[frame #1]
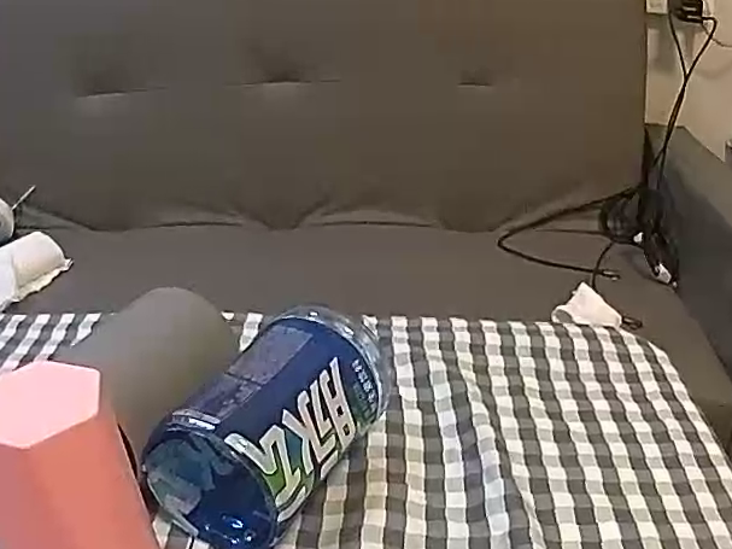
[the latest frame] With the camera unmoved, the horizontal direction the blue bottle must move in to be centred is right.
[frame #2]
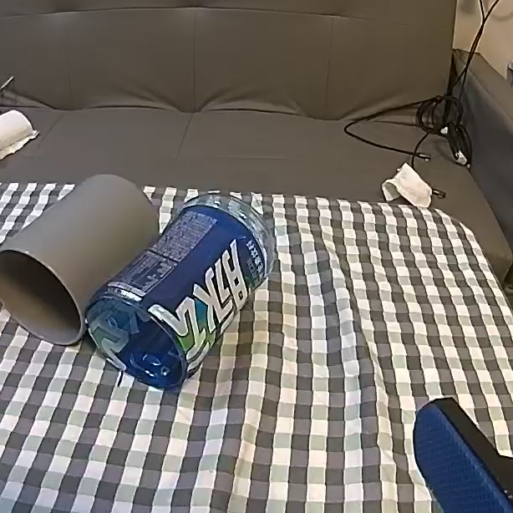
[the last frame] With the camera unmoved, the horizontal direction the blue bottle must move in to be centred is right.
